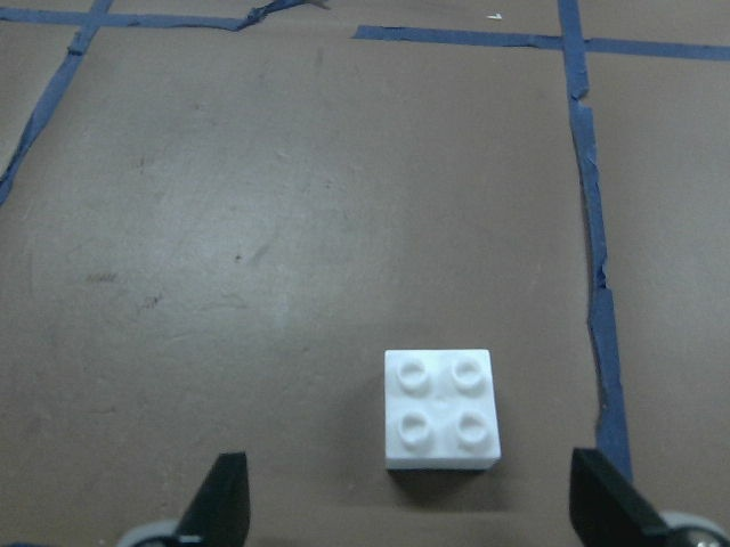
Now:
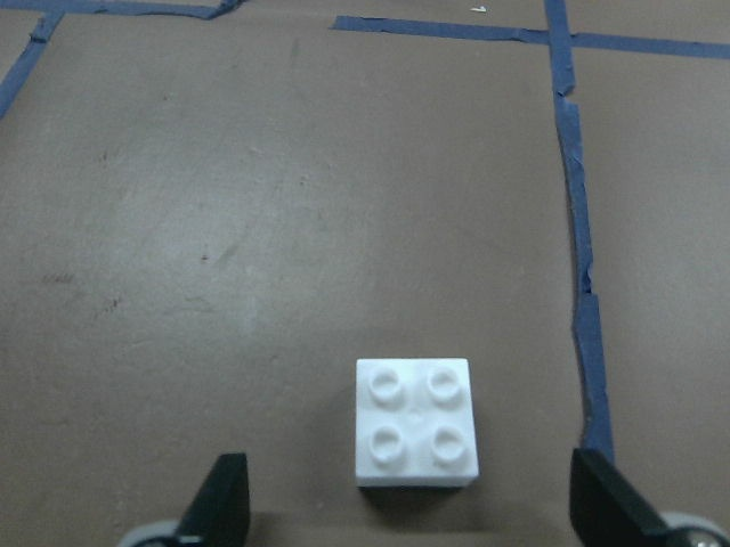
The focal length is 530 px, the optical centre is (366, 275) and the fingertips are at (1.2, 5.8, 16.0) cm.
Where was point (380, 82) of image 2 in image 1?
[400, 89]
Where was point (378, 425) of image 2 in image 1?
[406, 411]
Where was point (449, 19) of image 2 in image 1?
[466, 27]
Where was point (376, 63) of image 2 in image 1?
[397, 70]
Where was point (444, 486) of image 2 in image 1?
[467, 468]
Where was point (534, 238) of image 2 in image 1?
[550, 236]
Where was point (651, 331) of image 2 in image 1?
[664, 323]
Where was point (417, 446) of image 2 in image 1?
[442, 430]
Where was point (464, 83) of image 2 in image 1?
[482, 89]
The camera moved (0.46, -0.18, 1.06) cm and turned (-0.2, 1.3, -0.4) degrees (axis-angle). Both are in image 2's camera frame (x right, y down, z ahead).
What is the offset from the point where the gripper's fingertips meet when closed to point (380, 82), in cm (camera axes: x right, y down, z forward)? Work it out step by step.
Same point in image 1: (400, 89)
Lens distortion: small
With the camera's turn undone = (400, 89) rotated by (0.2, -1.3, 0.4) degrees = (389, 87)
Parallax in x = 389 - 380 = 9 px, too small to triangulate
Estimated depth ~ 23.1 cm
Right of the camera = (x - centre x) * depth / focal length = (380 - 366) * 23.1 / 530 = 0.6 cm
Down from the camera = (y - centre y) * depth / focal length = (82 - 275) * 23.1 / 530 = -8.4 cm
From the fingertips = (right, down, depth) - fingertips = (0.6, -8.4, 23.1) - (1.2, 5.8, 16.0) = (-0.6, -14.2, 7.1) cm
Between the fingers? no
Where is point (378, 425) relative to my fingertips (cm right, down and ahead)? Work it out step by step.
Same point in image 1: (406, 411)
Lens distortion: small
With the camera's turn undone = (406, 411) rotated by (0.2, -1.3, 0.4) degrees = (393, 409)
Parallax in y = 409 - 425 = -16 px
Pixels from centre = 409 - 275 = 134 px
Depth = (focal length * move down - pixels from centre * move ahead) / parallax = (530 * (-0.18) - 134 * 1.06) / (-16) = (-95.4 - 142.04) / (-16) = -237.44 / (-16) = 14.8 cm
Right of the camera = (x - centre x) * depth / focal length = (378 - 366) * 14.8 / 530 = 0.3 cm
Down from the camera = (y - centre y) * depth / focal length = (425 - 275) * 14.8 / 530 = 4.2 cm
From the fingertips = (right, down, depth) - fingertips = (0.3, 4.2, 14.8) - (1.2, 5.8, 16.0) = (-0.9, -1.6, -1.2) cm
Between the fingers? maybe
